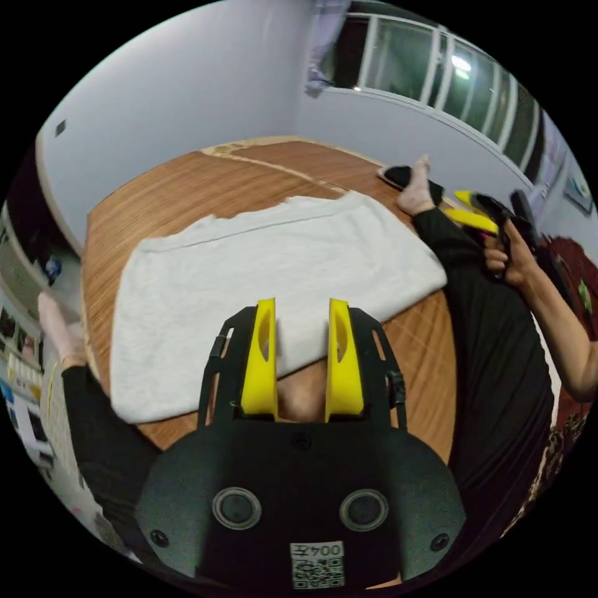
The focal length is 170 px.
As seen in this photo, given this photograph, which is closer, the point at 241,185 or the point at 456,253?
the point at 456,253

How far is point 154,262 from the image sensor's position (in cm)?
26.8

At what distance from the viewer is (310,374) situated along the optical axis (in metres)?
0.221

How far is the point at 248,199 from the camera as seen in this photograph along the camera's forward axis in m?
0.424

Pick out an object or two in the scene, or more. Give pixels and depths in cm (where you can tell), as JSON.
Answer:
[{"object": "sweatshirt", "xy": [261, 274], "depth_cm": 27.5}, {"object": "bamboo mat", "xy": [187, 193], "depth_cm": 44.1}, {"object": "sock", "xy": [59, 324]}]

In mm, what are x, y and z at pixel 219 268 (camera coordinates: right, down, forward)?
(-140, -62, 274)

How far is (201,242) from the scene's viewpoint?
0.306m

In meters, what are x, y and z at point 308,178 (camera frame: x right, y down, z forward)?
(0.020, -0.460, 0.539)

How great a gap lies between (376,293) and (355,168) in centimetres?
82.0

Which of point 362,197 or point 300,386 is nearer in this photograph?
point 300,386

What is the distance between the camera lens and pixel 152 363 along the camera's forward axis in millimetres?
182

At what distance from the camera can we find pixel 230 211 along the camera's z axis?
1.269 ft

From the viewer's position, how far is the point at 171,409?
15.9 centimetres

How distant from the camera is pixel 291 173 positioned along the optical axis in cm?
55.3

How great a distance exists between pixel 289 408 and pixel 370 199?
525 mm

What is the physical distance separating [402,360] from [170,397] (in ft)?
1.099

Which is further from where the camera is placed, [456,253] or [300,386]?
[456,253]

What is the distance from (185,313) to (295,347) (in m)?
0.170
